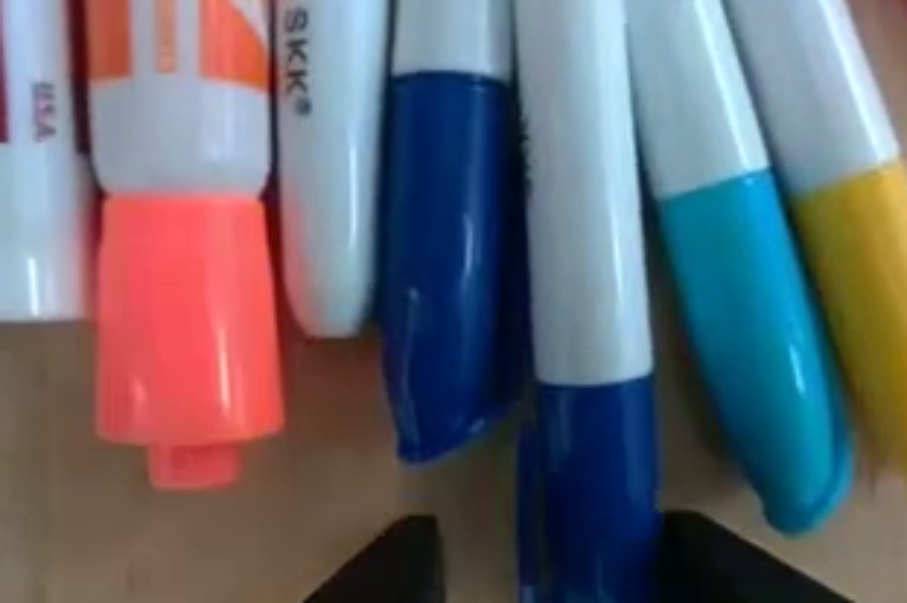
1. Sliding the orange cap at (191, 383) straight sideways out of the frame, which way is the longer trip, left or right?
right
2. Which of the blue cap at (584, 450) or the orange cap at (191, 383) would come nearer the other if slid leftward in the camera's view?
the blue cap
